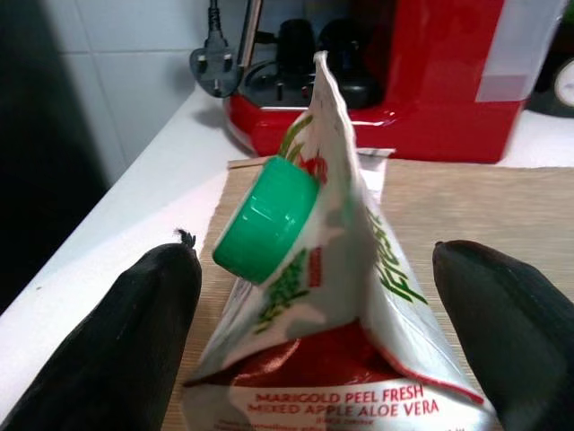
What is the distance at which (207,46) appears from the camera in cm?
33.5

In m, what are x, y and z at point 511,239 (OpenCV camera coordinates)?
(0.140, 0.014, 0.228)

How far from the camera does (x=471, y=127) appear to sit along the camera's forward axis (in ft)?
0.902

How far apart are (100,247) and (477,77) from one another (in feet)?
0.905

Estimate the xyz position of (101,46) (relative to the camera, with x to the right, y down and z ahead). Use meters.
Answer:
(-0.248, -0.226, 0.481)

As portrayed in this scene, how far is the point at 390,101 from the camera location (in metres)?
0.287

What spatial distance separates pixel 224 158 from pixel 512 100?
0.225 meters

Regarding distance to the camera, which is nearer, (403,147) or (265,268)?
(265,268)

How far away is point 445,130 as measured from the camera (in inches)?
10.89

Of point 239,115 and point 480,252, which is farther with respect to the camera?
point 239,115

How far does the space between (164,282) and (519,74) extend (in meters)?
0.281

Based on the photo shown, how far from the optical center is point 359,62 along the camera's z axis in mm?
350

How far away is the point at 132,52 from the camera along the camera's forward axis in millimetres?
480

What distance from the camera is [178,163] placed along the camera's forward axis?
12.03 inches

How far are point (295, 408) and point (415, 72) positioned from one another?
25.0cm

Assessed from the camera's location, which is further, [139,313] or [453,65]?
[453,65]

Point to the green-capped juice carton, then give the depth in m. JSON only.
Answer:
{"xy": [332, 306], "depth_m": 0.080}

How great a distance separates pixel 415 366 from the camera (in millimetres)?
71
